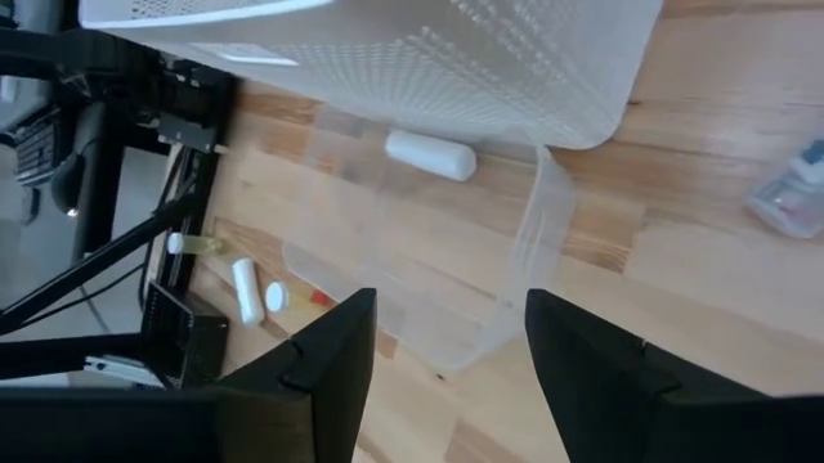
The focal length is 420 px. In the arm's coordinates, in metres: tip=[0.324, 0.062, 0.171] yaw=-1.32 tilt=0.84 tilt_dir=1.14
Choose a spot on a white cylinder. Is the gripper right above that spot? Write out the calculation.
White cylinder: pixel (439, 156)
Where the gripper would land: (633, 298)
Offset right in the picture ≈ -0.118 m
Offset up in the picture ≈ 0.101 m
Picture right, in the arm's axes = (cos(yaw), sin(yaw)) = (cos(-1.32), sin(-1.32)) = (0.248, -0.969)
Picture up, in the arm's axes = (-sin(yaw), cos(yaw)) = (0.969, 0.248)
Move = offset right × picture right + offset up × picture up = -0.118 × (0.248, -0.969) + 0.101 × (0.969, 0.248) = (0.069, 0.139) m
Goal = tip + move = (0.324, 0.062) + (0.069, 0.139) = (0.393, 0.201) m
Length of the move = √(0.069² + 0.139²) = 0.155 m
Lined up (within 0.02 m)? 0.155 ≥ 0.02, so no
